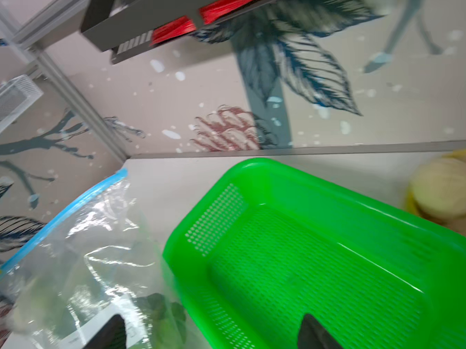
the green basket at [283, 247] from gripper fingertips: 355 mm.
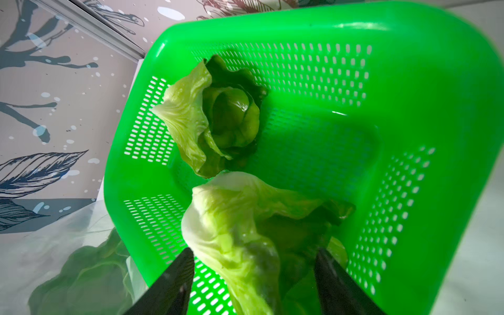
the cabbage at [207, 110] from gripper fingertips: 134 mm.
